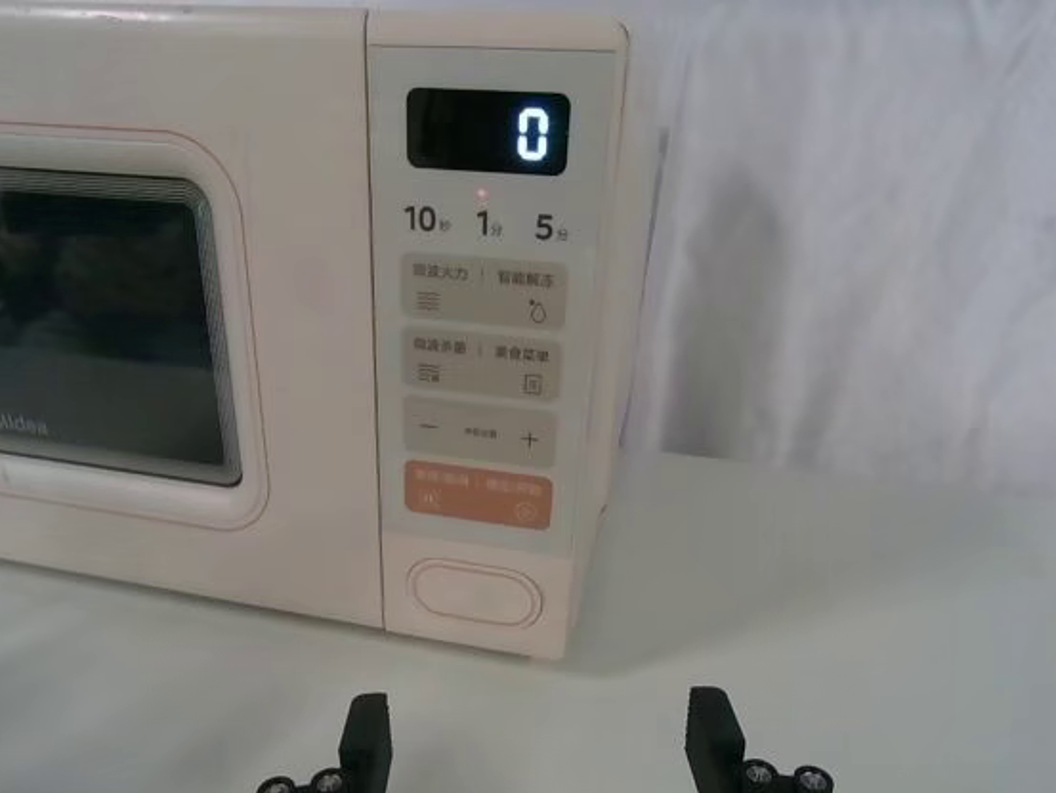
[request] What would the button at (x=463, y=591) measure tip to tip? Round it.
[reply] about 6 cm
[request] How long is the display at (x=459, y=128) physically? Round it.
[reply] about 5 cm
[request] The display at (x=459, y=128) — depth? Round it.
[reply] about 24 cm
